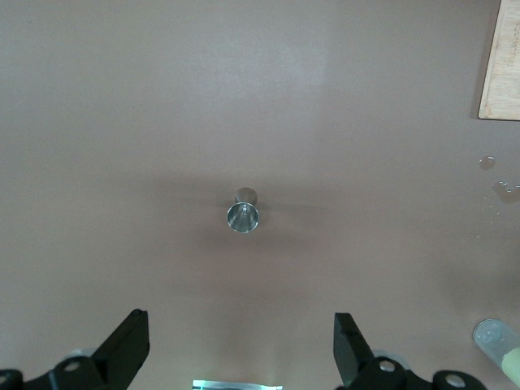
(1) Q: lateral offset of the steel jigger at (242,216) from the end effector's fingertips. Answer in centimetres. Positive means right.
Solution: -2.2
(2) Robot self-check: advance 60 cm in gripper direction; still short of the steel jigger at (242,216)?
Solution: no
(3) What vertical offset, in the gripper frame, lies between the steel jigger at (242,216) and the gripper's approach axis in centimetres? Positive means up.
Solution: 0.6
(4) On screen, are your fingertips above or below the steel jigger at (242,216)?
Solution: below
